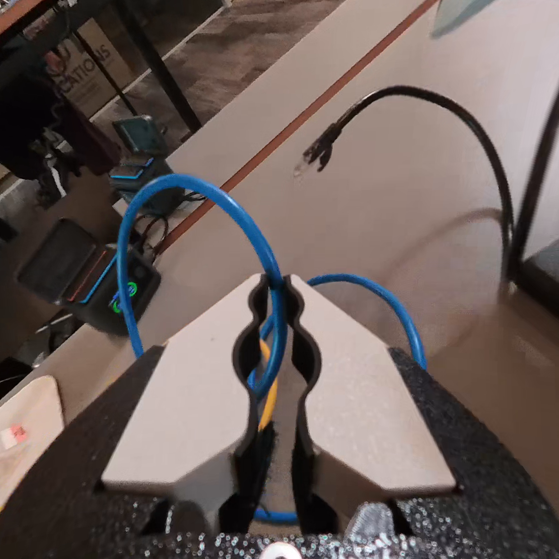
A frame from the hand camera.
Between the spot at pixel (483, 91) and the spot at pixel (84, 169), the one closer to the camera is the spot at pixel (483, 91).
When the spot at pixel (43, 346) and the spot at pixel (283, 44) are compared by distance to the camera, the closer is the spot at pixel (43, 346).
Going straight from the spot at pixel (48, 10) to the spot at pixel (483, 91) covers one hundred fifty centimetres.
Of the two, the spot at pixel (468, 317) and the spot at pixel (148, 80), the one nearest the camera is the spot at pixel (468, 317).
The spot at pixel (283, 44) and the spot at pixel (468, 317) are two hundred seventy-seven centimetres apart.
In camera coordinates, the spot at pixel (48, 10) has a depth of one hundred twenty-nine centimetres.
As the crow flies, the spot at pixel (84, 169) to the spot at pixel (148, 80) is one hundred thirty-three centimetres.
